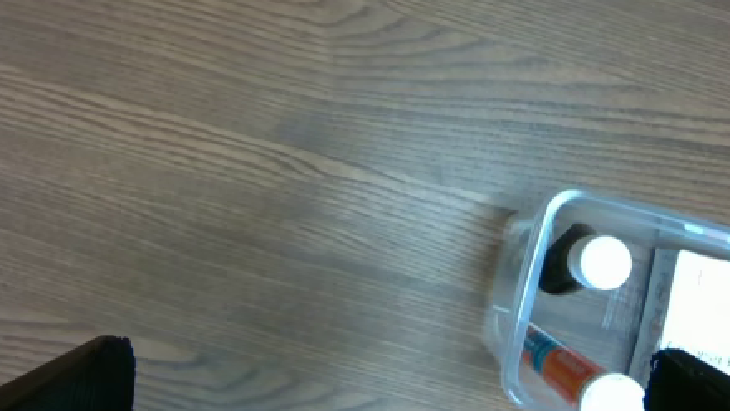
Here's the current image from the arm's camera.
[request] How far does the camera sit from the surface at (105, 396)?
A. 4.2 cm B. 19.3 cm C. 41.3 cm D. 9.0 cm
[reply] D. 9.0 cm
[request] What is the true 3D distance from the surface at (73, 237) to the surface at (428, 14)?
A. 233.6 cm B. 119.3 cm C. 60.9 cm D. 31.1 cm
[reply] D. 31.1 cm
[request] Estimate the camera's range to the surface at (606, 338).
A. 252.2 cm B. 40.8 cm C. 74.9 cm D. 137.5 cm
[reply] B. 40.8 cm
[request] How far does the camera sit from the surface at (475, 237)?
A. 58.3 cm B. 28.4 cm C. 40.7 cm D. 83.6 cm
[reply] C. 40.7 cm
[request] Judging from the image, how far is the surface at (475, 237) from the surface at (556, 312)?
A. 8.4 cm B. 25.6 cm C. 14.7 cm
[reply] A. 8.4 cm
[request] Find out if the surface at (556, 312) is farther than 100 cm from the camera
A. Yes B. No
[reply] B. No
